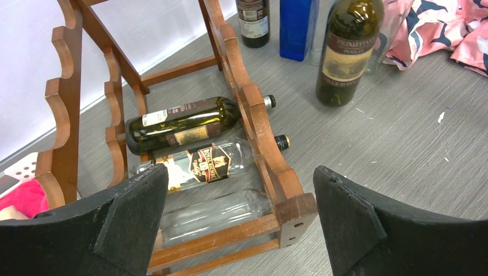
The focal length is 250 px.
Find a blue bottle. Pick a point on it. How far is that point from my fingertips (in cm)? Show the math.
Where the fingertips would meet: at (239, 169), depth ≈ 14.9 cm
Blue bottle: at (298, 11), depth ≈ 47.8 cm
Ahead = object depth - fingertip depth = 47.8 - 14.9 = 32.9 cm
Right of the fingertips ≈ 10.9 cm
Down from the fingertips ≈ -26.6 cm
Total distance = sqrt(ahead^2 + right^2 + down^2) = sqrt(32.9^2 + 10.9^2 + (-26.6)^2) = 43.7 cm
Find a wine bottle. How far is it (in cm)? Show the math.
Position in the image: (182, 125)
Edges: (178, 106), (187, 143)
Span in pixels = sqrt((187 - 178)^2 + (143 - 106)^2) = 38 px
True span ≈ 7.1 cm
Distance = focal length * true span / span in pixels = 250 * 7.1 / 38 = 46.7 cm
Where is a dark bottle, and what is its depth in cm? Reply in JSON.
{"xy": [354, 19], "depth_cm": 32.7}
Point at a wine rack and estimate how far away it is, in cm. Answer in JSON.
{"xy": [289, 221], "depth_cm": 17.4}
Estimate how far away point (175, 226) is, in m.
0.374
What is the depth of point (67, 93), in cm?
29.0
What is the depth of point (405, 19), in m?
0.458
